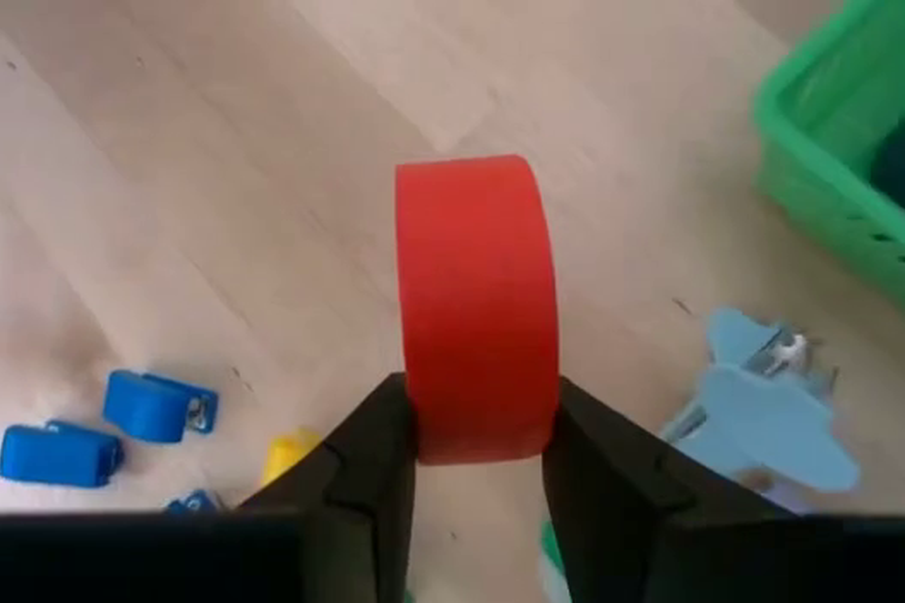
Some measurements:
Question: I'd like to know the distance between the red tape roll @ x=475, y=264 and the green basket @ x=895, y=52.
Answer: 14.8 centimeters.

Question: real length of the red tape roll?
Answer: 5.2 centimeters.

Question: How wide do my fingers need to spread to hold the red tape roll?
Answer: 2.2 centimeters.

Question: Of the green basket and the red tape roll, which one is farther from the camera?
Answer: The green basket.

